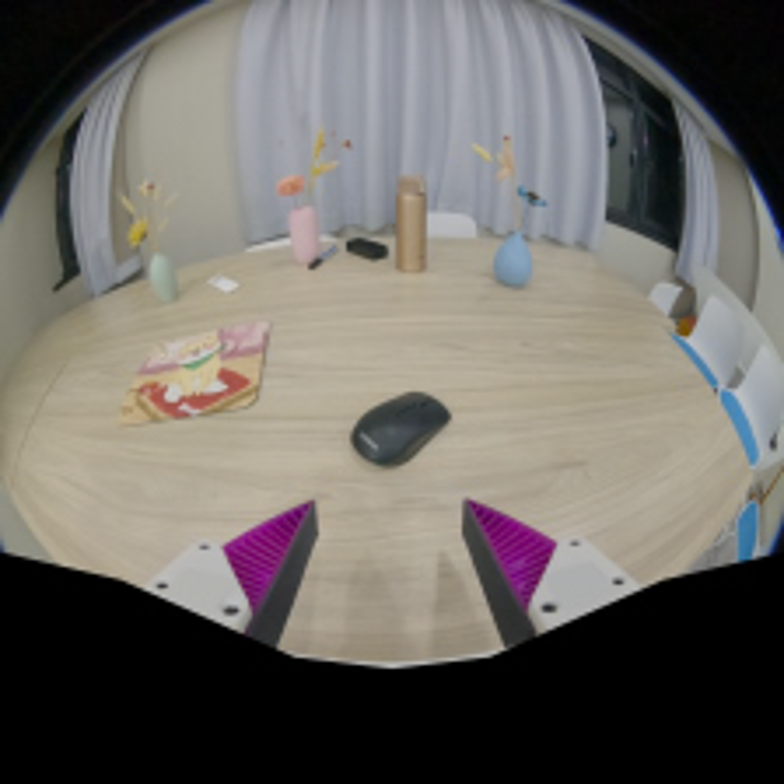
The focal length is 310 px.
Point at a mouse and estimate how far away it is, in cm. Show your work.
Location: (393, 432)
Opposite edges: (382, 408), (421, 447)
Size in pixels = √((421 - 382)² + (447 - 408)²) = 55 px
Real size ≈ 5.5 cm
Depth = focal length · real size / size in pixels = 310 · 5.5 / 55 = 31.0 cm
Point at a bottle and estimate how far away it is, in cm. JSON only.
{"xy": [411, 197], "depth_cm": 51.8}
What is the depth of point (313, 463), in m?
0.291
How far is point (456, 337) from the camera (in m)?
0.450
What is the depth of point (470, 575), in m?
0.210
